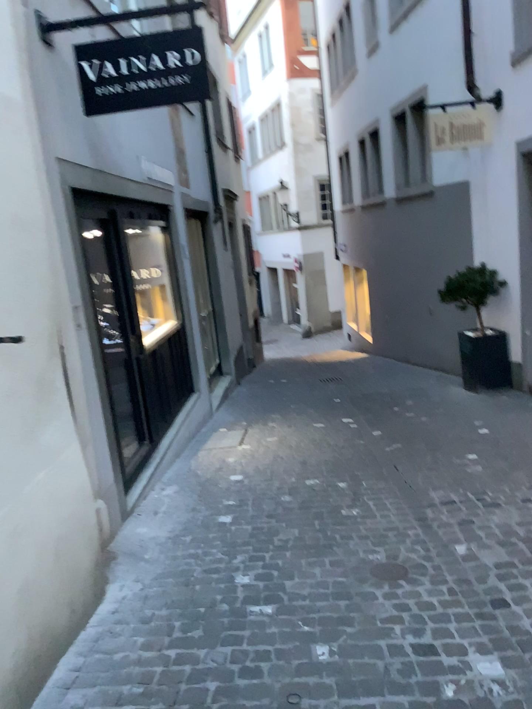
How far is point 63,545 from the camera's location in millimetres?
2342

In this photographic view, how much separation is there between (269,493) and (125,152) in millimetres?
2883

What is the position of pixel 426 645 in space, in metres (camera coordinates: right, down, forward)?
(0.60, 1.11, 2.20)

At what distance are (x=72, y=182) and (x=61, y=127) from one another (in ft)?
1.07

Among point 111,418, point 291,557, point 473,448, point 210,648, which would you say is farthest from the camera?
point 473,448

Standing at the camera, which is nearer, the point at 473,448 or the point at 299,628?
the point at 299,628

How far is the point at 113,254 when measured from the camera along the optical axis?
14.5 ft

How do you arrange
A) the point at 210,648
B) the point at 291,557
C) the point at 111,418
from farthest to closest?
the point at 111,418
the point at 291,557
the point at 210,648

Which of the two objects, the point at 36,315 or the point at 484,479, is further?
the point at 484,479

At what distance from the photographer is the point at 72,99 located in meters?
3.54

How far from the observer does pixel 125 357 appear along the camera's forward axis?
450 centimetres

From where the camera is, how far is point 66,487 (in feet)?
7.89

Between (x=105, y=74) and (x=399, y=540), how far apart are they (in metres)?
3.05

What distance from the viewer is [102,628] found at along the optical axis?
2473 mm

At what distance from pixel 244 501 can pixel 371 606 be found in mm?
1583

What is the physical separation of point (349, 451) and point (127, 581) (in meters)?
2.49

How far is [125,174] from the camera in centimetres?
463

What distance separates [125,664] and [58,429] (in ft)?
3.05

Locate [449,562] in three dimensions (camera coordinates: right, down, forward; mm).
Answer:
(892, 1044, 2861)

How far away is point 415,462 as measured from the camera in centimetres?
450

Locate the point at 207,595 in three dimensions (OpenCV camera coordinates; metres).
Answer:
(-0.26, 1.13, 2.69)

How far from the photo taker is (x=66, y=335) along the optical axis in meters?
3.00

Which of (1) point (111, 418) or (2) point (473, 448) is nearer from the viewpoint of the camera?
(1) point (111, 418)
